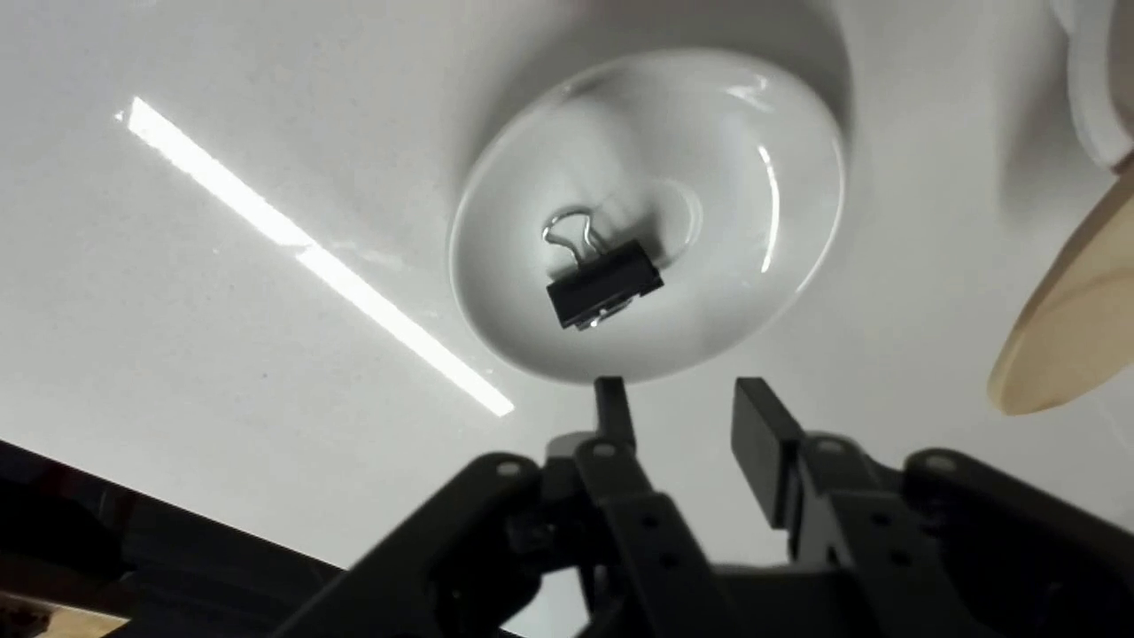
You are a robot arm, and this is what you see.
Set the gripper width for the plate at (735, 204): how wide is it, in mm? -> ~115 millimetres.
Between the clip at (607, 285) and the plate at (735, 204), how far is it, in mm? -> ~47 millimetres.
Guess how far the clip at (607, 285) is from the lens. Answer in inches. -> ~7.7 inches.
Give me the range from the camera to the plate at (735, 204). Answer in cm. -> ~19.8 centimetres.
